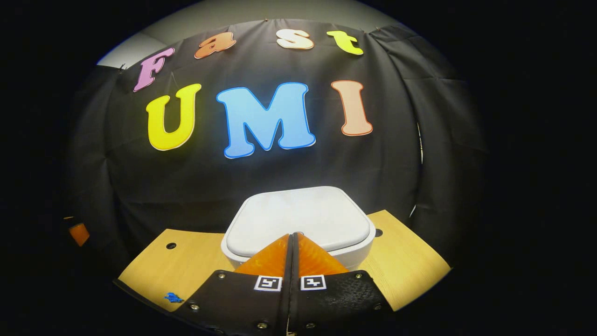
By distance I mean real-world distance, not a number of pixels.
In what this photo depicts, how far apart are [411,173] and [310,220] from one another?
28.06 inches

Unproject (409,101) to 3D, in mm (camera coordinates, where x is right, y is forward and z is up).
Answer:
(611, 545, 426)

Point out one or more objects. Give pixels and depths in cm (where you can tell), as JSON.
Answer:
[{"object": "white bin lid", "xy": [298, 216], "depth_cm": 21.6}, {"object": "small blue crumpled paper scrap", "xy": [172, 297]}]

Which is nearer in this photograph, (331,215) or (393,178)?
(331,215)

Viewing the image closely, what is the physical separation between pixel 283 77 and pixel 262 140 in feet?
1.02

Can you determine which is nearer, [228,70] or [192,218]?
[228,70]

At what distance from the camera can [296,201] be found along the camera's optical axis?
0.889ft

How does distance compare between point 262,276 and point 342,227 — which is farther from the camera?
point 342,227

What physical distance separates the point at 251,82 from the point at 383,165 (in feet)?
2.29

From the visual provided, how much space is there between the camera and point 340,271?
76 millimetres

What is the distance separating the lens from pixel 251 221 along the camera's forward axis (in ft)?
0.68

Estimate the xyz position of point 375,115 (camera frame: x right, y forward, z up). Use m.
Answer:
(0.365, 0.571, 0.289)

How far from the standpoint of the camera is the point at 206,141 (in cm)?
47.5

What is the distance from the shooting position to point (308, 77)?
50.4cm

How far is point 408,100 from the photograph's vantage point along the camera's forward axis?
54.4 cm

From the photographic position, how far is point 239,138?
501 mm

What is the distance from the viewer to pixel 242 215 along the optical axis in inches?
8.86

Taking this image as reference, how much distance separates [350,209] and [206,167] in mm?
510
